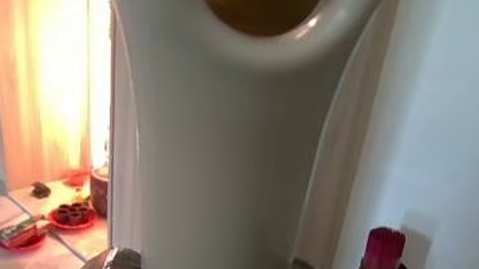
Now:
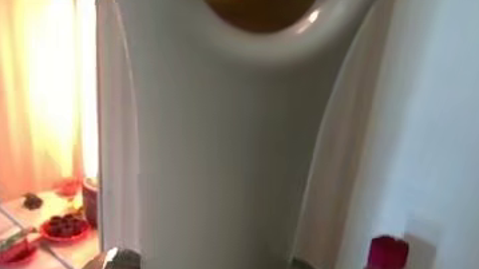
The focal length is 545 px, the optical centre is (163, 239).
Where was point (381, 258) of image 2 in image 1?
[379, 249]
